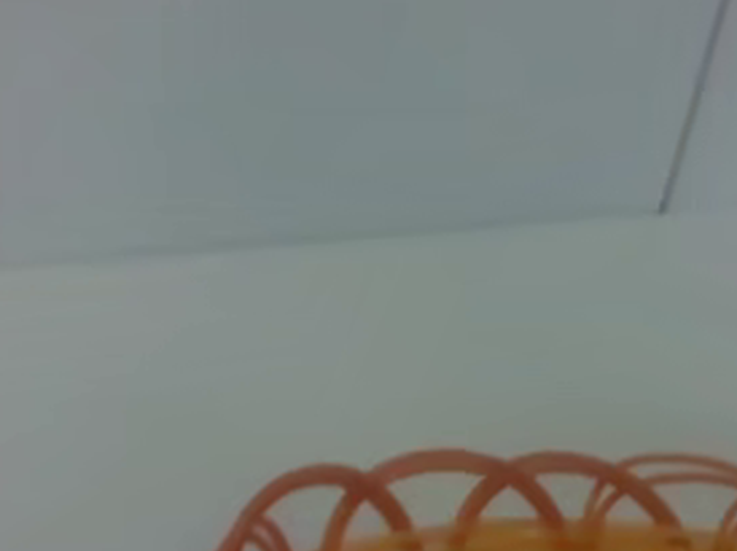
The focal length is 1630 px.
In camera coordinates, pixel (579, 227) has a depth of 25.1in.
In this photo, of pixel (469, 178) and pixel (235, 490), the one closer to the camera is pixel (235, 490).
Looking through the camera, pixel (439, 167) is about 22.6in away.
